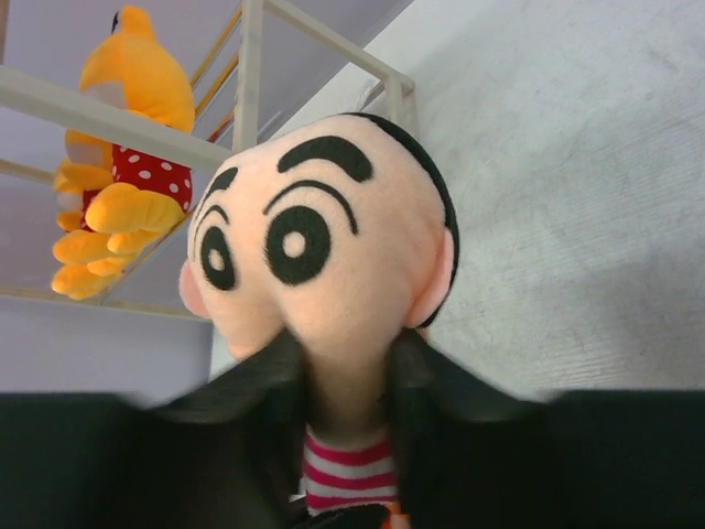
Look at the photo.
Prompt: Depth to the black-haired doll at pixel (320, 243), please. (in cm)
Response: Somewhere near 11.7 cm.

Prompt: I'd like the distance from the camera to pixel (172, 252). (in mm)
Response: Close to 763 mm.

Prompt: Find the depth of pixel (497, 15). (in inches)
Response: It's 15.7 in away.

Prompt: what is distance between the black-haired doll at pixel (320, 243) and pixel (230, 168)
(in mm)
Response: It comes to 54 mm.

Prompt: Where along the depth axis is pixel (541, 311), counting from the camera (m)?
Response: 0.310 m or so.

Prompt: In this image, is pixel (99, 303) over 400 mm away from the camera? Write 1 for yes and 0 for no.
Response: 1

